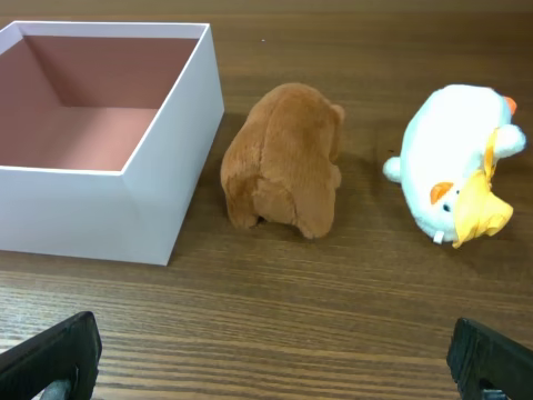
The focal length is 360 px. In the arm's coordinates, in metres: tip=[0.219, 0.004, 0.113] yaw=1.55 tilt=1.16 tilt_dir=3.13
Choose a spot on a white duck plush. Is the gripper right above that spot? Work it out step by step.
White duck plush: at (451, 167)
Going straight down, the gripper lands: below the image
Gap right in the image: about 0.114 m
Gap up in the image: about 0.141 m
Image right, in the arm's axes = (cos(yaw), sin(yaw)) = (cos(1.55), sin(1.55)) = (0.021, 1.000)
Image up, in the arm's axes = (-sin(yaw), cos(yaw)) = (-1.000, 0.021)
Move = gap right * image right + gap up * image up = 0.114 * (0.021, 1.000) + 0.141 * (-1.000, 0.021) = (-0.139, 0.117) m
Goal = tip + move = (0.219, 0.004) + (-0.139, 0.117) = (0.080, 0.121) m
Distance to move = sqrt((-0.139)^2 + 0.117^2) = 0.182 m
Lined up (within 0.02 m)? 0.182 >= 0.02, so no
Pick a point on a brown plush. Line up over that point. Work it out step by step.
Brown plush: at (284, 162)
Going straight down, the gripper lands: below the image
Gap right in the image: about 0.001 m
Gap up in the image: about 0.130 m
Image right, in the arm's axes = (cos(yaw), sin(yaw)) = (cos(1.55), sin(1.55)) = (0.021, 1.000)
Image up, in the arm's axes = (-sin(yaw), cos(yaw)) = (-1.000, 0.021)
Move = gap right * image right + gap up * image up = 0.001 * (0.021, 1.000) + 0.130 * (-1.000, 0.021) = (-0.130, 0.004) m
Goal = tip + move = (0.219, 0.004) + (-0.130, 0.004) = (0.089, 0.008) m
Distance to move = sqrt((-0.130)^2 + 0.004^2) = 0.130 m
Lined up to begin with (within 0.02 m)? 0.130 >= 0.02, so no
